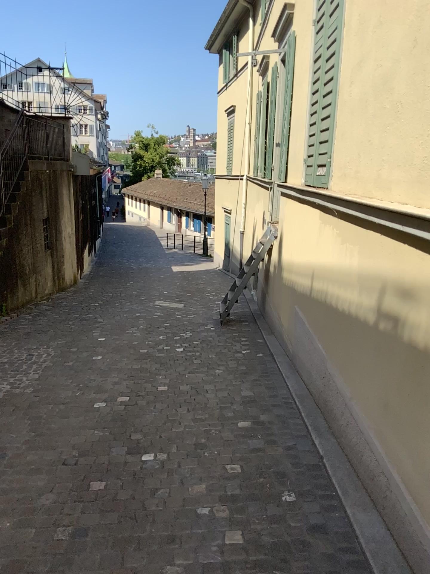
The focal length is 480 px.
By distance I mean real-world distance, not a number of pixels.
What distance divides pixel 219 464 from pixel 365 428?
2.93 ft

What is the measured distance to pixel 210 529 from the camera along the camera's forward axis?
2250 millimetres

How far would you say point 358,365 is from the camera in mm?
2691

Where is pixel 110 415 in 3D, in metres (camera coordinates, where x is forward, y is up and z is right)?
(3.62, -0.97, -0.80)

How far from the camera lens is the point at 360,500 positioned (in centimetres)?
239

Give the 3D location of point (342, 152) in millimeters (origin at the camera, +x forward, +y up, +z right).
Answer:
(3164, 875, 836)

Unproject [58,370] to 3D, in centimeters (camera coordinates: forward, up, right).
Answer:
(476, -84, -156)

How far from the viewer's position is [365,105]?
2.71 metres

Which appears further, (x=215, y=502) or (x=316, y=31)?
(x=316, y=31)

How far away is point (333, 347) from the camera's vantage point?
3.24m

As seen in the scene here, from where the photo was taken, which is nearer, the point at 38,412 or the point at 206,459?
the point at 206,459

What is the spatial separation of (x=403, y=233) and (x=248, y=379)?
103 inches

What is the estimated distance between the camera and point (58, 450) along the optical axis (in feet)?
10.1

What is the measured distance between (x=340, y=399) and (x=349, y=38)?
7.49 feet

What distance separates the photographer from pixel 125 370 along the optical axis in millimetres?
4711

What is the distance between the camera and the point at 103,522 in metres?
2.32

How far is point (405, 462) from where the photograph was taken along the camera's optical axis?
6.59ft

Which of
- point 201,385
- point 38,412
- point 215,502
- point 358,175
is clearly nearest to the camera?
point 215,502

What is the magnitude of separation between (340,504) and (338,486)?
0.14m

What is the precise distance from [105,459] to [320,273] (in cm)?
202

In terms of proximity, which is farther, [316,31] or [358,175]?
[316,31]

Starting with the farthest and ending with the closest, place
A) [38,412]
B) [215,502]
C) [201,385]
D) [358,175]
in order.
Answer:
[201,385] > [38,412] > [358,175] > [215,502]

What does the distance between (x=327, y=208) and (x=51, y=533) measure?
2.66 metres
